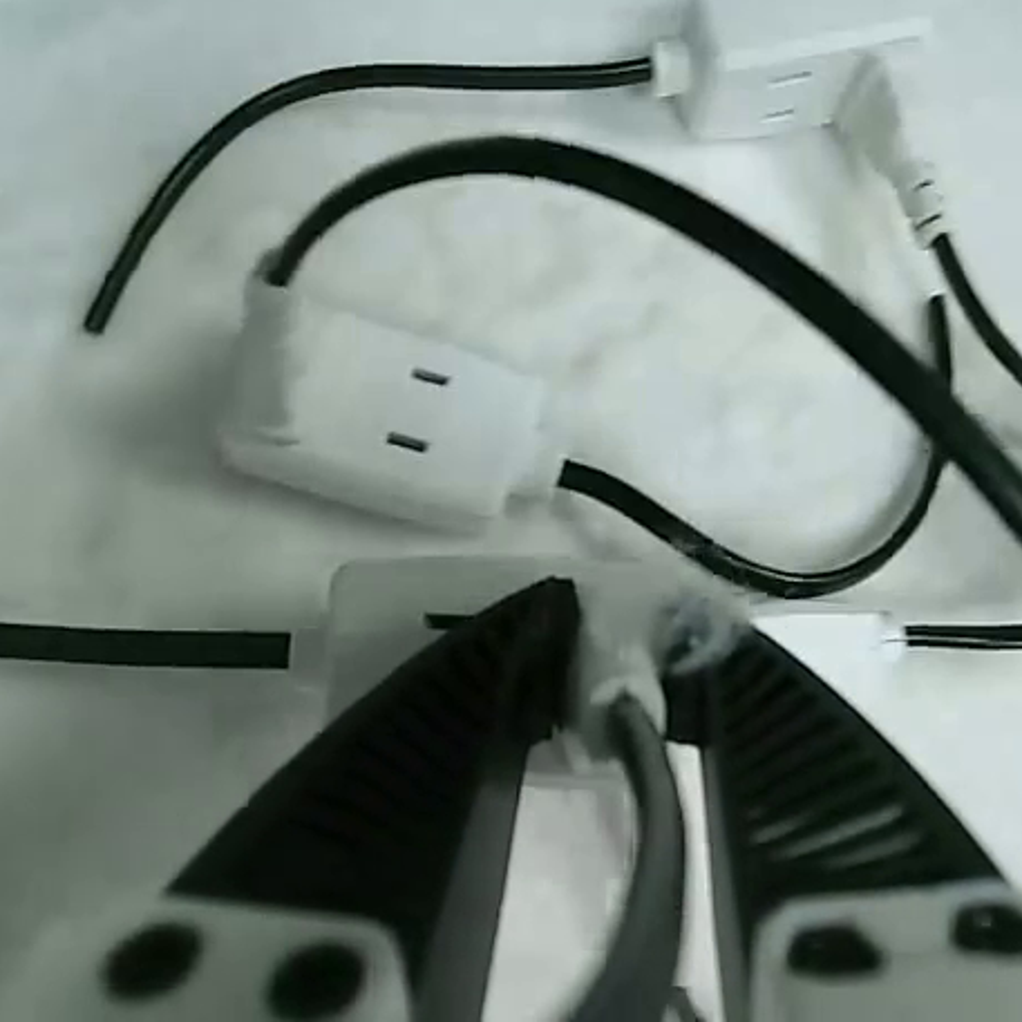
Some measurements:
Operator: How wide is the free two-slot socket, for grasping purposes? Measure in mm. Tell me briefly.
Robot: It's about 31 millimeters across.
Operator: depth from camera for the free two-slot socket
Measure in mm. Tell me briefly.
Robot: Roughly 167 millimeters from the viewpoint.
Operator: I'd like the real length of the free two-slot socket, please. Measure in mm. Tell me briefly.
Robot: About 49 millimeters.
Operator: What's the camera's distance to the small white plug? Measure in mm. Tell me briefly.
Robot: About 124 millimeters.
